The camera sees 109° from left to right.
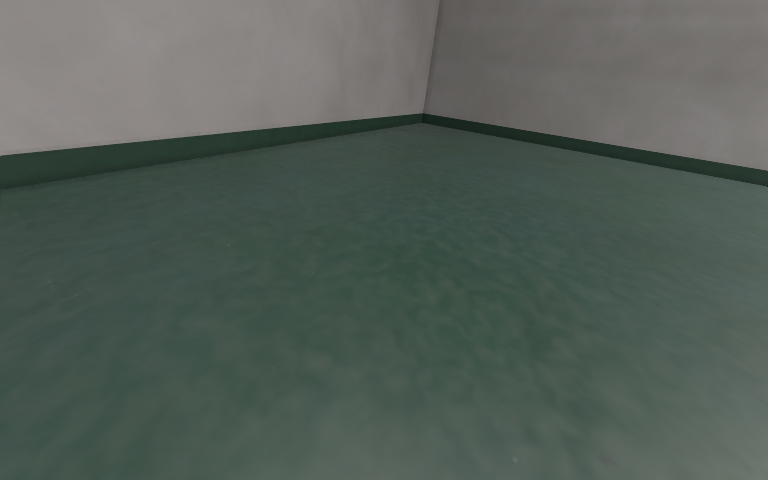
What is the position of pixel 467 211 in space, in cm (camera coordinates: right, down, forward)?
(32.5, -11.1, 106.5)

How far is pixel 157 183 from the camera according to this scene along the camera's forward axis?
102.4 cm

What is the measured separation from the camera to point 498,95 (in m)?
2.602

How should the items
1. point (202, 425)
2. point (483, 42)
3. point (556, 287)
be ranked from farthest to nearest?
point (483, 42)
point (556, 287)
point (202, 425)

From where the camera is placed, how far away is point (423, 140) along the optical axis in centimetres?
221.9

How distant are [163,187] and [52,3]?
0.594 meters

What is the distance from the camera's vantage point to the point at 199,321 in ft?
1.673

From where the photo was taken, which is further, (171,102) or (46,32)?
(171,102)

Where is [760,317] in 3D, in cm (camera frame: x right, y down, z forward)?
(92.4, 19.0, 67.1)

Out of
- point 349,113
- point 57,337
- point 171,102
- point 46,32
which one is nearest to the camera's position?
point 57,337

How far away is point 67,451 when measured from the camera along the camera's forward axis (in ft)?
1.085

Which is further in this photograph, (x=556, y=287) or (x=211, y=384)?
(x=556, y=287)

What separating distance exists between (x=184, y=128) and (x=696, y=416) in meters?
1.795

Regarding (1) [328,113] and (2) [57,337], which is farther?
(1) [328,113]

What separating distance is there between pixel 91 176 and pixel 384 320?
1.258m

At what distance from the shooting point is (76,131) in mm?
968

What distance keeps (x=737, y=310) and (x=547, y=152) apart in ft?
6.156

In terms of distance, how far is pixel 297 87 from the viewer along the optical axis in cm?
163.8

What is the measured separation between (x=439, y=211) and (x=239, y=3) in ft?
4.312

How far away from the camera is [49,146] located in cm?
92.9

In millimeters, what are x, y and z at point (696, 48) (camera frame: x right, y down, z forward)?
(2133, -1307, 1866)

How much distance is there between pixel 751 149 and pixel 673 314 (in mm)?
2392

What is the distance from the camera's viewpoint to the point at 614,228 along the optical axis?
1.054m
